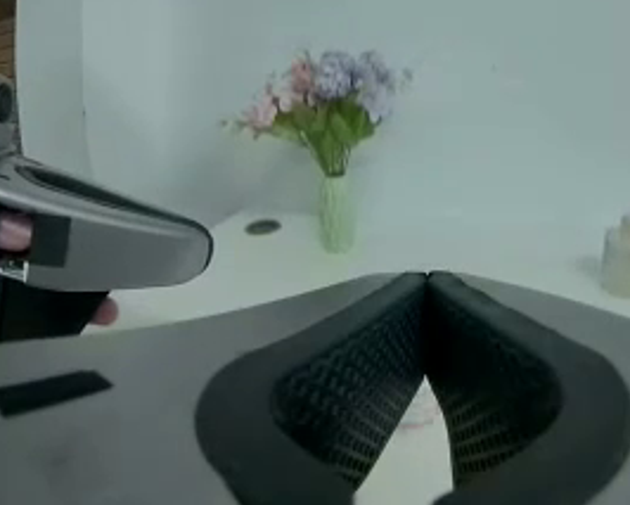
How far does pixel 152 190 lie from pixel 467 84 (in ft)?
2.472

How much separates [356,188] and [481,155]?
0.245 m

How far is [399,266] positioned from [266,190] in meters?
0.361

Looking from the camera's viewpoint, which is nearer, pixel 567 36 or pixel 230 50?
pixel 567 36

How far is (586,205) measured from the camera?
1.678 ft

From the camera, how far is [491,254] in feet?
1.729

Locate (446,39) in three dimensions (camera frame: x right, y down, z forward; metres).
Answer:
(0.204, -0.339, 0.482)

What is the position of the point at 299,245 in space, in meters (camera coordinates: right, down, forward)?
(-0.026, -0.012, 0.639)

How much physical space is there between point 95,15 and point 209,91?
29.1 cm

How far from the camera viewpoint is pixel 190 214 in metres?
0.921

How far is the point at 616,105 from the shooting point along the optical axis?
40.9cm

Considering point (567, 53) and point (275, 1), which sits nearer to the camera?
point (567, 53)

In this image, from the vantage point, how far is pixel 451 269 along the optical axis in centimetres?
51.6

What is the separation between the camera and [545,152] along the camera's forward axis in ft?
1.642

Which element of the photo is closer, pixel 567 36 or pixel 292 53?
pixel 567 36

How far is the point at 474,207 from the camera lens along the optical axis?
60.1cm

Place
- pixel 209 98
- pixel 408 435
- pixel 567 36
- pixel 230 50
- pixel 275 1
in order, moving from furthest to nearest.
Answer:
pixel 209 98 → pixel 230 50 → pixel 275 1 → pixel 567 36 → pixel 408 435

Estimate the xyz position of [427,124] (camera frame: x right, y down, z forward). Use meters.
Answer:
(0.188, -0.212, 0.567)

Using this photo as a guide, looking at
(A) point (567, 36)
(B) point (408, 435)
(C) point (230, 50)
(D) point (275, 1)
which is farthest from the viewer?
(C) point (230, 50)

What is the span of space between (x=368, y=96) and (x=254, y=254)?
0.325 m

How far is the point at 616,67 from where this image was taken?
380 millimetres

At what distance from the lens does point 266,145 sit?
28.86 inches

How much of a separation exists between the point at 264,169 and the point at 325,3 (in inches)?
14.16
